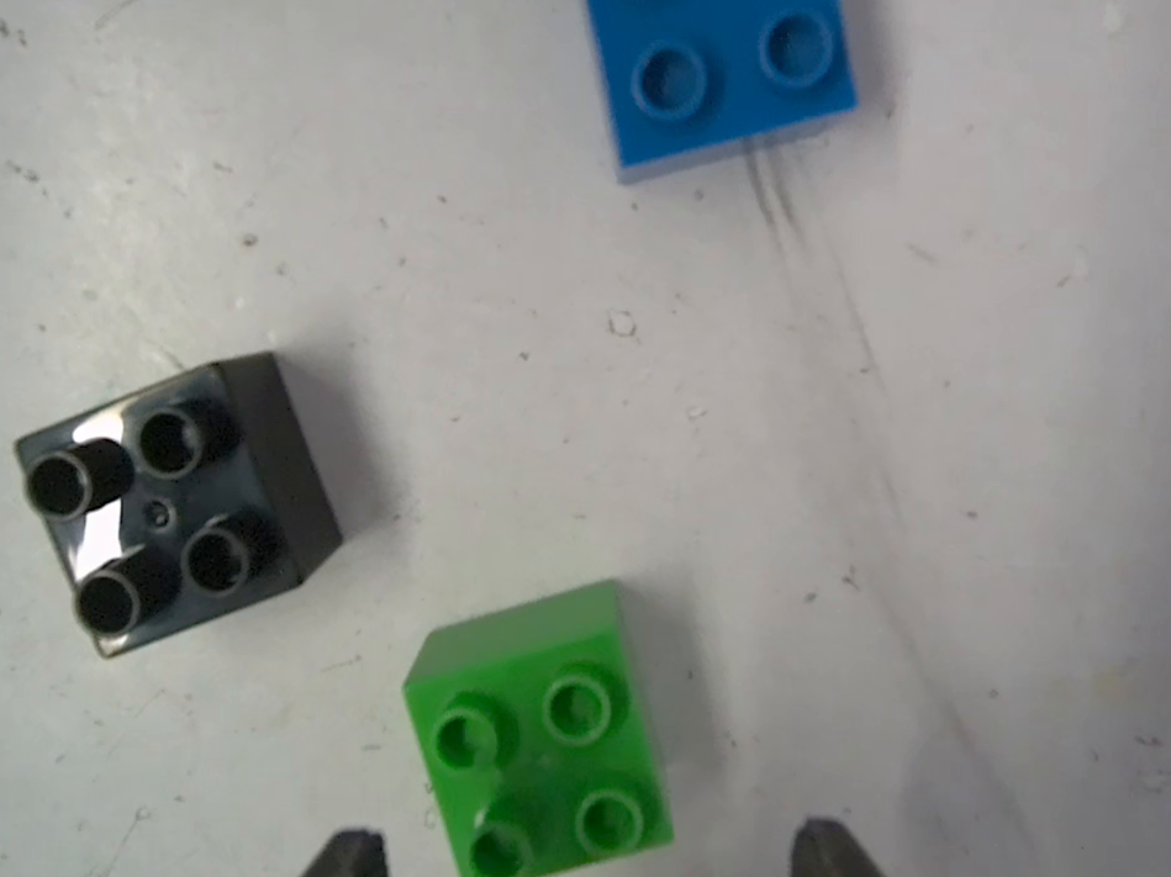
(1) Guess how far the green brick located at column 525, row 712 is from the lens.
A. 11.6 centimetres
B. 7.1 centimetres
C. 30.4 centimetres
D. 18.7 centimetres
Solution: A
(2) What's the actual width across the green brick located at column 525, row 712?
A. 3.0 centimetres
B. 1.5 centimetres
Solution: A
